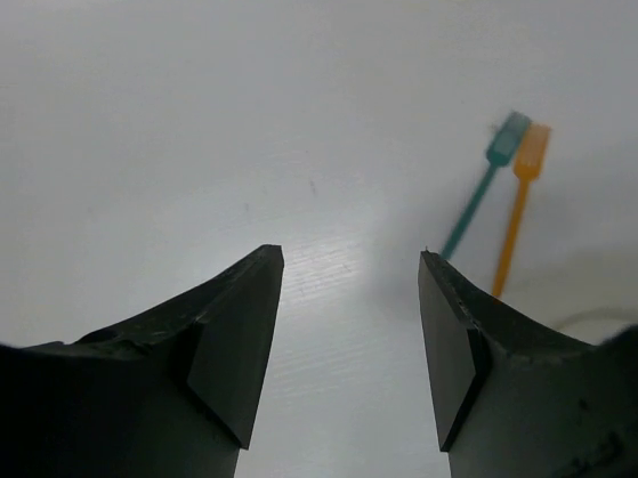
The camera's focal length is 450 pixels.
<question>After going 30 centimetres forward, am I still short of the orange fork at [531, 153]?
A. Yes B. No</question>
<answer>B</answer>
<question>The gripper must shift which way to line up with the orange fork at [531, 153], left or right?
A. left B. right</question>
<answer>B</answer>
